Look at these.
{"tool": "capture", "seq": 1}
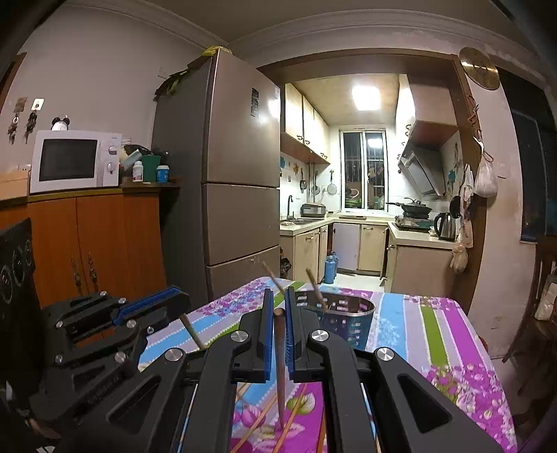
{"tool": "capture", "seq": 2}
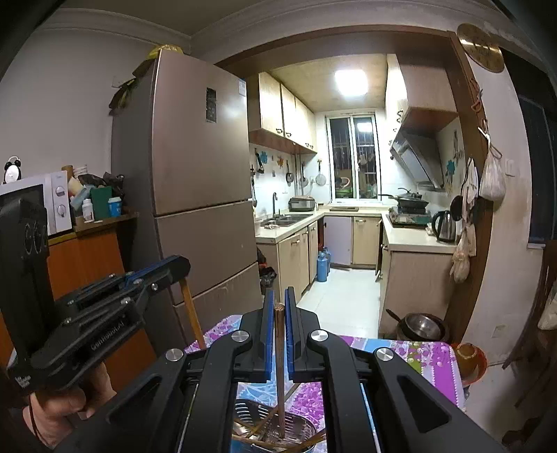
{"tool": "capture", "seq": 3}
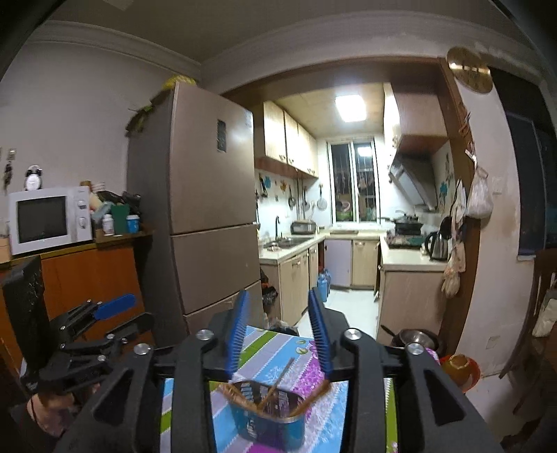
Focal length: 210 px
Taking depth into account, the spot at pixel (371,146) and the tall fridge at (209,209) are 299.0 centimetres apart.
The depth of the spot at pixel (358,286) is 281.0 centimetres.
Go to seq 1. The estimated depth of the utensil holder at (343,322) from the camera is 29.5 centimetres.
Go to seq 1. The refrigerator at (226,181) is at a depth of 89.5 centimetres.
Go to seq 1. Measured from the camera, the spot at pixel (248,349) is 7.6 centimetres away.
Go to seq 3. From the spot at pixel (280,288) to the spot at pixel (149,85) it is 191.2 centimetres.
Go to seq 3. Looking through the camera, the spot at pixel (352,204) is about 325.6 centimetres away.
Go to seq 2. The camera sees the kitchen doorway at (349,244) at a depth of 274.5 centimetres.
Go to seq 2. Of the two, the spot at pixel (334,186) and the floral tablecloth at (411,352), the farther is the spot at pixel (334,186).
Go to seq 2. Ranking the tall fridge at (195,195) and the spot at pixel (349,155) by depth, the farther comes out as the spot at pixel (349,155).
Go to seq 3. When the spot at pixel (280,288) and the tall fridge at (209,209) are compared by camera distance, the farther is the spot at pixel (280,288).
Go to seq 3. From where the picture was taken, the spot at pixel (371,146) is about 293.7 centimetres away.
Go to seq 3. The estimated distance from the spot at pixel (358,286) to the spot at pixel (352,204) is 129.8 centimetres.
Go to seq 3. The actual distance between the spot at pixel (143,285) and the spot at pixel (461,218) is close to 182.2 centimetres.
